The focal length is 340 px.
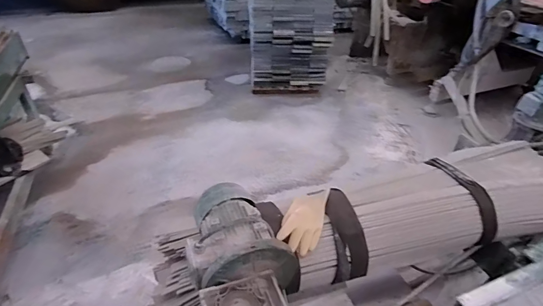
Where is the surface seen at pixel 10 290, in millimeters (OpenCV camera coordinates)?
(-1064, 558, 1405)

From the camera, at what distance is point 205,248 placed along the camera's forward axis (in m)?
0.704

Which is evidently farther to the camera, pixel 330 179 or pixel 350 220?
pixel 330 179

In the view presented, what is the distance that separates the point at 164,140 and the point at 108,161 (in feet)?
1.324

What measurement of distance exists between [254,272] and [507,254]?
80.9 cm

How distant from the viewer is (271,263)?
0.681 metres

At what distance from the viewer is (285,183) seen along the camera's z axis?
2.153m

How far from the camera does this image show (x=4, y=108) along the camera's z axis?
1665 millimetres

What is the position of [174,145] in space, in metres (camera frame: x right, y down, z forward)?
(-0.681, -0.049, 2.423)

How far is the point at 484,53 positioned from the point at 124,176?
251.6 centimetres

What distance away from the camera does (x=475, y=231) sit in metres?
0.958

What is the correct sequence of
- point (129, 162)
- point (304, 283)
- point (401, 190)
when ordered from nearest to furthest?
point (304, 283), point (401, 190), point (129, 162)

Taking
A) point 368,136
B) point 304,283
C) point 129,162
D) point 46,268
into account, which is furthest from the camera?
point 368,136

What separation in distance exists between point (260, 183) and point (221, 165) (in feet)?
1.012

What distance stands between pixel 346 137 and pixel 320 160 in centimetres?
34.2

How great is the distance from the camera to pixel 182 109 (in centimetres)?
280.5

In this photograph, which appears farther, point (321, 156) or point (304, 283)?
point (321, 156)

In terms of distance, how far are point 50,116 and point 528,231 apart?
2.656 meters

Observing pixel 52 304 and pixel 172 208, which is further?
pixel 172 208

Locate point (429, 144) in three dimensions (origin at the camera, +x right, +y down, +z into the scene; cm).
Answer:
(114.6, -6.5, 249.6)

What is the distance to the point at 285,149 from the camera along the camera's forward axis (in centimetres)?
240.5

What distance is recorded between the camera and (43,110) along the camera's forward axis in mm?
2397

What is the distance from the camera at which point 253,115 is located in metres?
2.785
